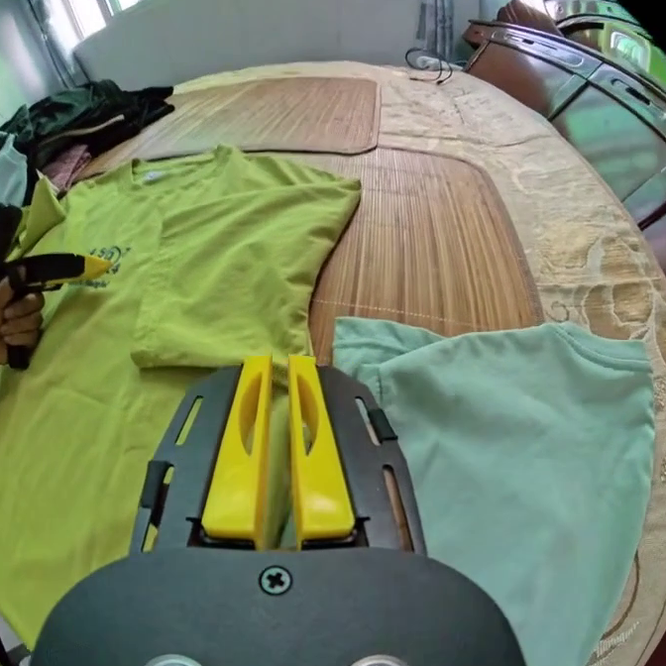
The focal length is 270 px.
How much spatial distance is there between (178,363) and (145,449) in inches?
3.15

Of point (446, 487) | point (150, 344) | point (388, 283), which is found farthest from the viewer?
point (388, 283)

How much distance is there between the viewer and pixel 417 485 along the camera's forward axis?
16.6cm

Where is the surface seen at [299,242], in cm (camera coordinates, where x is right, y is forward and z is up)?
(-3.2, 28.4, 9.6)

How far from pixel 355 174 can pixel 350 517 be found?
0.422 metres

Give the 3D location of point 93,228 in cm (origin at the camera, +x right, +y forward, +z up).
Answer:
(-37.7, 32.7, 19.1)

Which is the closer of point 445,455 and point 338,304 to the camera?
point 445,455

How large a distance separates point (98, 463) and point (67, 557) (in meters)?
0.106

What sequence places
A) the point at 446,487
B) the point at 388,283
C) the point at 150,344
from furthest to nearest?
the point at 388,283 → the point at 150,344 → the point at 446,487

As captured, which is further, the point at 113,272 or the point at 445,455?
the point at 113,272

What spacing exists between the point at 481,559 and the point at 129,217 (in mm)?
566

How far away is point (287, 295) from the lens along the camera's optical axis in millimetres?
245

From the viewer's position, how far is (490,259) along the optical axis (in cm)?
29.8

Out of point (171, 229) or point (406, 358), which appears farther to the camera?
point (171, 229)

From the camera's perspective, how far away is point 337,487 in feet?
0.214

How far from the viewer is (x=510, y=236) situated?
0.321 meters

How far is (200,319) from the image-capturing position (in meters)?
0.239

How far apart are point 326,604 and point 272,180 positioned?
426 millimetres

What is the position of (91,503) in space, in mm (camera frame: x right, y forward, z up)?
(-203, 144, -143)

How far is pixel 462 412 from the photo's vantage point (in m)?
0.189

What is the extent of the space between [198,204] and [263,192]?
9.0 centimetres

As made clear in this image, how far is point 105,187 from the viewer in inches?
15.49

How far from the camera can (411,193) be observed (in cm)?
35.7
